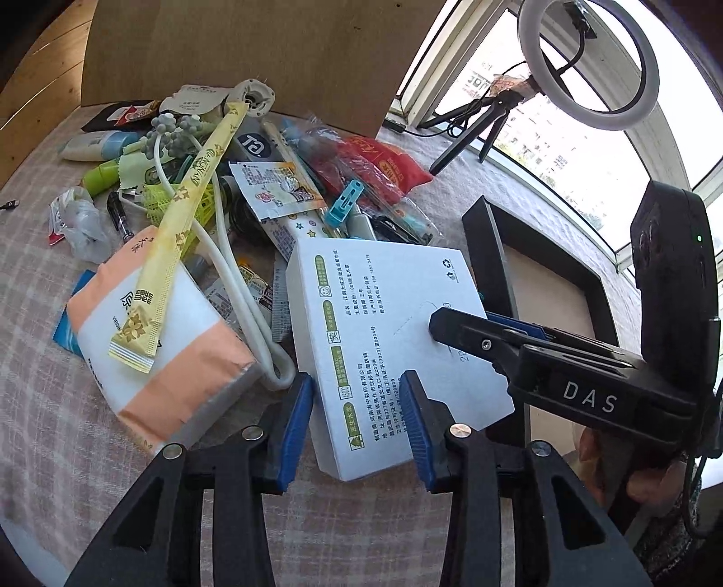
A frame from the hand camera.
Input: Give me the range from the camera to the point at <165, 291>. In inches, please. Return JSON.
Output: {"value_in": 4}
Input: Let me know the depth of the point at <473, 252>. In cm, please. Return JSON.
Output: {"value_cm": 30}
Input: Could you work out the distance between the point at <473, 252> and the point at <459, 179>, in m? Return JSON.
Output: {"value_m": 0.16}
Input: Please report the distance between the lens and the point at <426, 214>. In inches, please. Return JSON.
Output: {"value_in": 12}
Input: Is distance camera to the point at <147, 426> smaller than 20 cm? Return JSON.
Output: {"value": true}
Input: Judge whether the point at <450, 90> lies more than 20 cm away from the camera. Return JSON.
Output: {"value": true}
